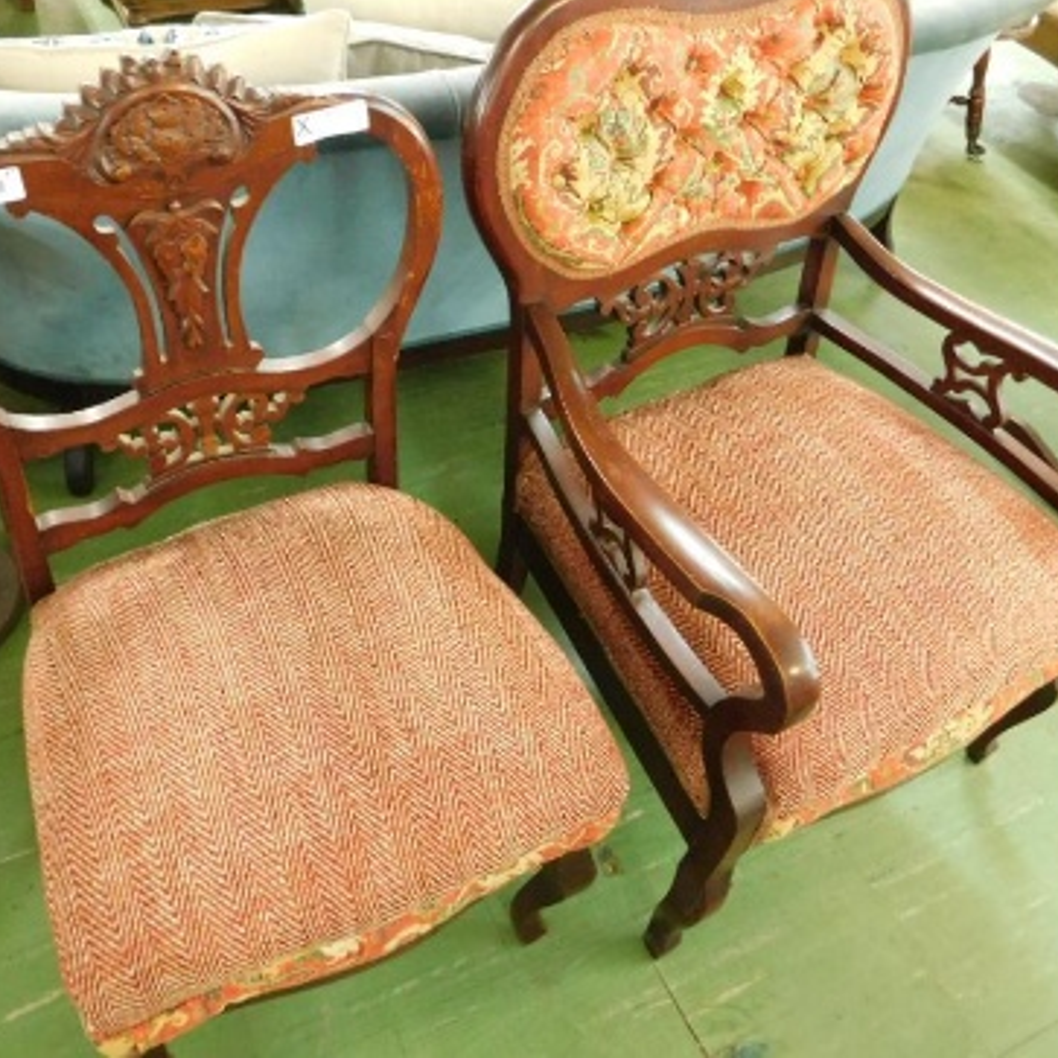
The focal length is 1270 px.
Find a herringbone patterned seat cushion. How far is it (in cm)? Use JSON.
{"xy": [292, 753], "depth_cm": 102.5}
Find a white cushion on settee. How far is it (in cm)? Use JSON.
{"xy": [190, 39], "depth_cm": 143.7}
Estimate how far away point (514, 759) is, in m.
1.04
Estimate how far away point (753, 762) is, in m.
1.07
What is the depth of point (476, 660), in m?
1.10
